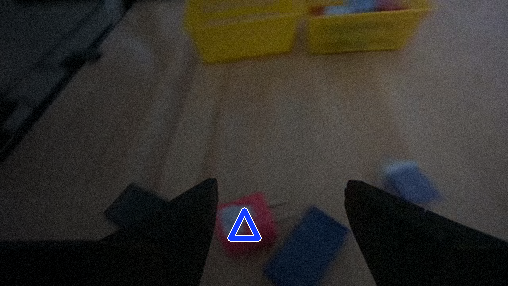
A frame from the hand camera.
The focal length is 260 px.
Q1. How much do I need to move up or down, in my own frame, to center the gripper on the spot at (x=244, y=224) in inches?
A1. Down 2.2 inches.

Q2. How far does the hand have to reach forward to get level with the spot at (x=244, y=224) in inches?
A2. 1.8 inches.

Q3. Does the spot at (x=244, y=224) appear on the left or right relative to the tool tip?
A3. Left.

